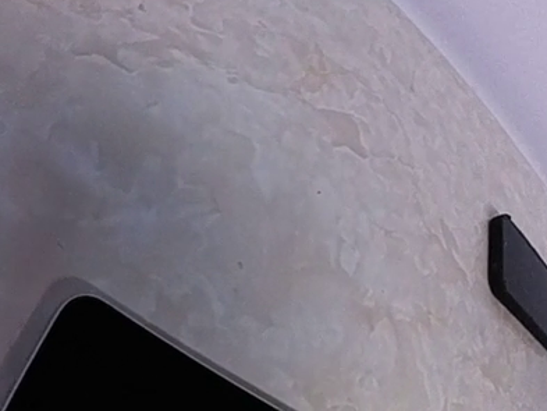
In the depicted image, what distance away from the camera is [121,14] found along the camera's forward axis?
213mm

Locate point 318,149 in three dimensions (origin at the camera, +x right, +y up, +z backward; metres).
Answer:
(0.024, 0.030, -0.267)

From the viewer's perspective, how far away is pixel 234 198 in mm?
219

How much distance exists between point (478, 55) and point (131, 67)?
15.02 inches

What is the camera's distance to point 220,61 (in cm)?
24.3

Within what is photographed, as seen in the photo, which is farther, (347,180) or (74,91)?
(347,180)

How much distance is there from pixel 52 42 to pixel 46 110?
0.034 m

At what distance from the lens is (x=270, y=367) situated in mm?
202

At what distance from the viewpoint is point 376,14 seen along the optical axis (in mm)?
376

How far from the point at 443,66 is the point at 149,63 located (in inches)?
12.18

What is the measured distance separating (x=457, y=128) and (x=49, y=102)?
332 millimetres

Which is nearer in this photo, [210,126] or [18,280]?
[18,280]

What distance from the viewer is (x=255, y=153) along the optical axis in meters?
0.236

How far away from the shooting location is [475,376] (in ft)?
1.001

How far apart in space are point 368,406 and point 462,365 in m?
0.103

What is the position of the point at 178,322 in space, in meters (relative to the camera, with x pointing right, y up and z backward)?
(-0.036, -0.044, -0.181)

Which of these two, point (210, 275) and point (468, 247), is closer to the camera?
point (210, 275)

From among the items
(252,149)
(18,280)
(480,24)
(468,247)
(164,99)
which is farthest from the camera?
(480,24)

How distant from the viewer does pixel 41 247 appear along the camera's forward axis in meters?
0.157

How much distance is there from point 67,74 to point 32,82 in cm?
1.6

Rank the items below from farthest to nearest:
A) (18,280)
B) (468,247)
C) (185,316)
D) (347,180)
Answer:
(468,247)
(347,180)
(185,316)
(18,280)

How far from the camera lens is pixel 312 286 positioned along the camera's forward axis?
0.232 metres

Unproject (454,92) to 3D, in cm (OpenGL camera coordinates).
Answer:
(16.5, 10.5, -42.3)
